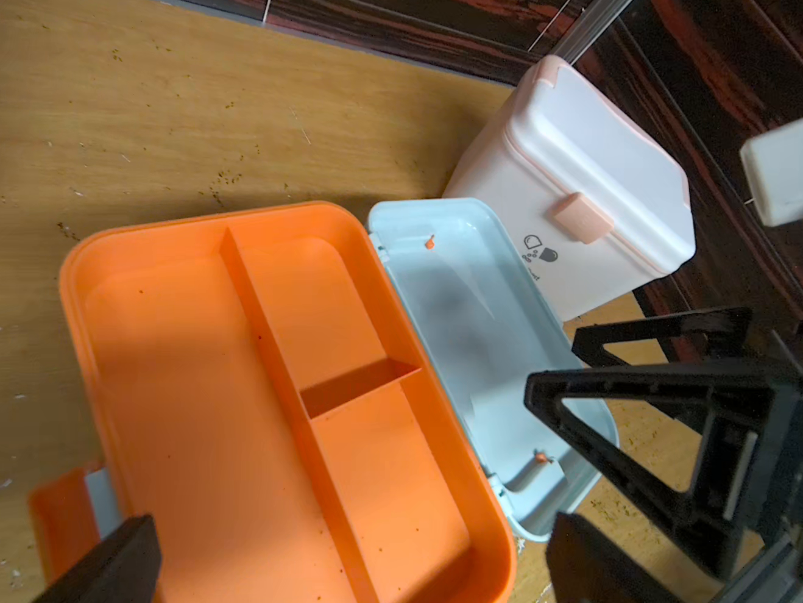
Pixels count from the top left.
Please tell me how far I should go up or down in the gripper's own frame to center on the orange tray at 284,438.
56 millimetres down
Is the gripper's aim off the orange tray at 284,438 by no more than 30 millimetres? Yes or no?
no
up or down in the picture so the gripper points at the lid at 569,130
up
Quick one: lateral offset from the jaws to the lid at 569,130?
200 millimetres to the right
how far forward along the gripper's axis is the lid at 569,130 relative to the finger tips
330 millimetres
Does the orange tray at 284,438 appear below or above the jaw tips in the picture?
above
